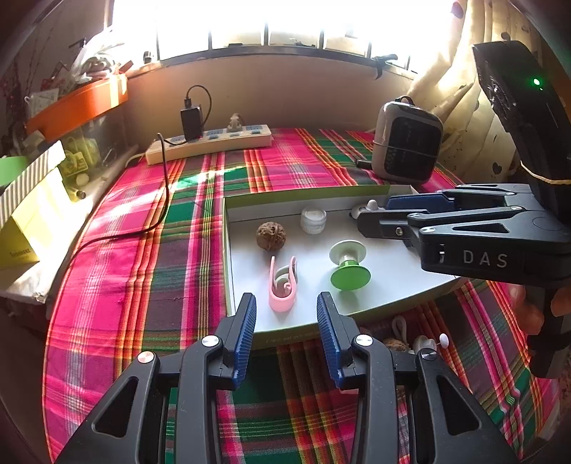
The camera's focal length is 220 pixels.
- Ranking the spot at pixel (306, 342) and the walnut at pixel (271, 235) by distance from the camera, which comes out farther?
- That would be the walnut at pixel (271, 235).
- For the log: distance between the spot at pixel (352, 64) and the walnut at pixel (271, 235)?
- About 537 millimeters.
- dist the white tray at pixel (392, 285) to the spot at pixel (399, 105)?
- Approximately 257 millimeters.
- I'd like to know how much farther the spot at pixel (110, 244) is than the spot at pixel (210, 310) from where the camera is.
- My estimate is 40 millimeters.
